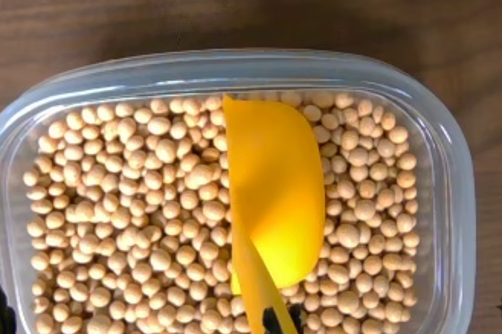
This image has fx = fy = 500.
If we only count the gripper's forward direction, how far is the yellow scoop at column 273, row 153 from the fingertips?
Estimated 2.4 in.
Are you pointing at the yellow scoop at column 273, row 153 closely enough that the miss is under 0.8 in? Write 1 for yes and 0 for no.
1
